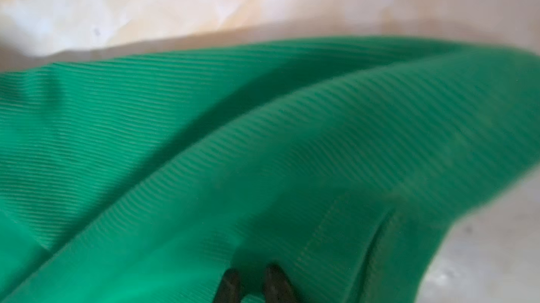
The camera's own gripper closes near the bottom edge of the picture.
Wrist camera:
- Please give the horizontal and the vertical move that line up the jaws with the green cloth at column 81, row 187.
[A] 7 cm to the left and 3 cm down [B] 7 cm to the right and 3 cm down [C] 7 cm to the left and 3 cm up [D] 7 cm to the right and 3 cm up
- C
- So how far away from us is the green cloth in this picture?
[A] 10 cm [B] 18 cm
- A
